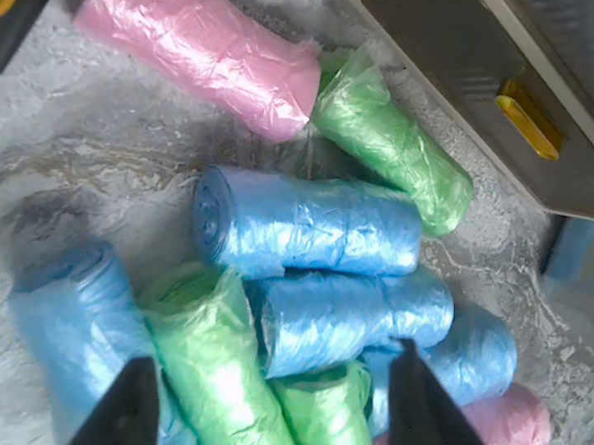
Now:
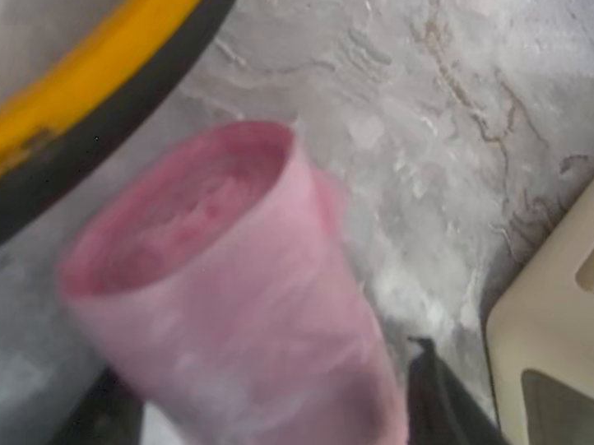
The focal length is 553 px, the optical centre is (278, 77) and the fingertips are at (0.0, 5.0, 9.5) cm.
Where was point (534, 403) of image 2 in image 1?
[380, 14]
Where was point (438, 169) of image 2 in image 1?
out of view
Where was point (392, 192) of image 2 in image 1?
out of view
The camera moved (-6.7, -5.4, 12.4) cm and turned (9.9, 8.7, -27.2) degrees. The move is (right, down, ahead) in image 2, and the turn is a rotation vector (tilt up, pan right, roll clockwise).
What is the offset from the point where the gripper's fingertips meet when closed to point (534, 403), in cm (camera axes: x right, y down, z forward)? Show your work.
In image 1: (380, 14)
Lens distortion: small, but non-square pixels can throw off triangulation
Depth by eye ~ 15.8 cm
Right of the camera ~ 7.4 cm
Down from the camera ~ 8.8 cm
From the fingertips = (right, down, depth) - fingertips = (7.4, 8.8, 15.8) - (0.0, 5.0, 9.5) = (7.4, 3.8, 6.3) cm
Between the fingers? no
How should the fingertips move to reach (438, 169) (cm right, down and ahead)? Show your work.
In image 1: out of view, so can't triangulate
Depth by eye ~ 15.0 cm
Right of the camera = (x - centre x) * depth / focal length = (438 - 278) * 15.0 / 553 = 4.3 cm
Down from the camera = (y - centre y) * depth / focal length = (169 - 77) * 15.0 / 553 = 2.5 cm
From the fingertips = (right, down, depth) - fingertips = (4.3, 2.5, 15.0) - (0.0, 5.0, 9.5) = (4.3, -2.5, 5.5) cm
Between the fingers? no
